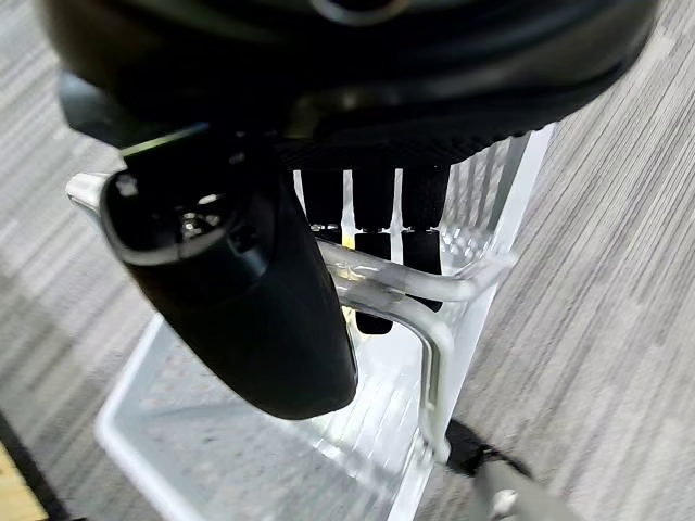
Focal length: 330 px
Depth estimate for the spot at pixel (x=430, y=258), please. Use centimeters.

about 13.4cm

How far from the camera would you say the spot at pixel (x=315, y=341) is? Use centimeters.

about 7.2cm

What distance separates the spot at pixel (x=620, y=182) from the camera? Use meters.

about 0.638m

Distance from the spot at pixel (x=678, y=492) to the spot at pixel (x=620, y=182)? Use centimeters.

about 53.2cm

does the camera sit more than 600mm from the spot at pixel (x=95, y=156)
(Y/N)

Y

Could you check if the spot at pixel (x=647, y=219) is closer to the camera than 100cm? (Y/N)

Y

